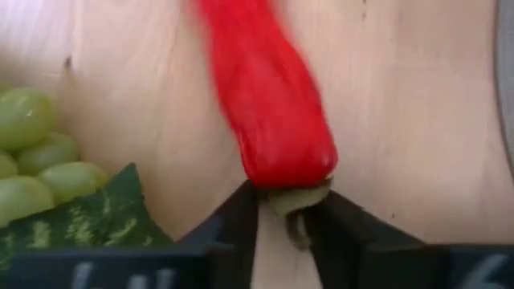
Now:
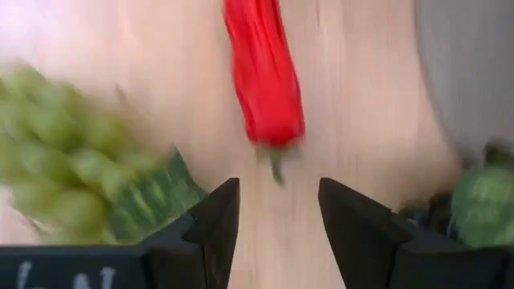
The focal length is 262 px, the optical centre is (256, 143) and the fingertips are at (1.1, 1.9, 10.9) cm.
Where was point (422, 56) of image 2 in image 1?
[497, 85]
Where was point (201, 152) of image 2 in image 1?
[172, 177]
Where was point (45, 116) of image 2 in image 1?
out of view
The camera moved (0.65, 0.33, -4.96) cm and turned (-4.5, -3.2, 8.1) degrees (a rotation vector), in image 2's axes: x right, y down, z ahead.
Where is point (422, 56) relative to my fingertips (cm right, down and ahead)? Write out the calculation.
Same point in image 1: (497, 85)
Lens distortion: small
Without the rotation = (497, 85) rotated by (4.5, 3.2, -8.1) degrees = (519, 21)
Disparity in x = 519 − 422 = 97 px
Pixels from centre = 519 − 256 = 263 px
Depth = (focal length × move right − pixels from centre × move ahead) ÷ disparity = (262 × 0.65 − 263 × (-4.96)) ÷ 97 = (170.3 − (-1304.48)) ÷ 97 = 1474.78 ÷ 97 = 15.2 cm
Right of the camera = (x − centre x) × depth ÷ focal length = (422 − 256) × 15.2 ÷ 262 = 9.6 cm
Down from the camera = (y − centre y) × depth ÷ focal length = (56 − 143) × 15.2 ÷ 262 = -5.0 cm
Offset = (right, down, depth) − fingertips = (9.6, -5.0, 15.2) − (1.1, 1.9, 10.9) = (8.5, -6.9, 4.3) cm
Between the fingers? no
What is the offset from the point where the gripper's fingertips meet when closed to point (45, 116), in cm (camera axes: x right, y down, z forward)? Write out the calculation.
Same point in image 1: out of view, so can't triangulate
Depth by eye ≈ 12.1 cm
Right of the camera ≈ -9.9 cm
Down from the camera ≈ -1.3 cm
Offset = (right, down, depth) − fingertips = (-9.9, -1.3, 12.1) − (1.1, 1.9, 10.9) = (-11.0, -3.2, 1.2) cm
Between the fingers? no
